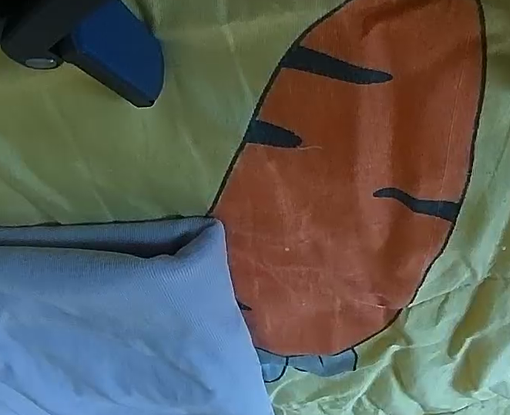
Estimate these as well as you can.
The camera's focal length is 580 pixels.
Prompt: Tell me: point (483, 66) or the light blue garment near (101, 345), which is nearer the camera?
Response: point (483, 66)

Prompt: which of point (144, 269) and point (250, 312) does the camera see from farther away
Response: point (250, 312)

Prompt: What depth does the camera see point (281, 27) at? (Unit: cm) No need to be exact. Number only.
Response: 14

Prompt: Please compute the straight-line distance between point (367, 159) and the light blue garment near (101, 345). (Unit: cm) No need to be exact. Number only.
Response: 15

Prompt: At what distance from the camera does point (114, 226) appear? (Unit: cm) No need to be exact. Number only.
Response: 21

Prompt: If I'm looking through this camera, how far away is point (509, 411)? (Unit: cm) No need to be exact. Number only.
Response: 32

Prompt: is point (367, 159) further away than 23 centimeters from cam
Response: No.

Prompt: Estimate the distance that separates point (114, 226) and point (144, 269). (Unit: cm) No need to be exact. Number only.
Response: 2

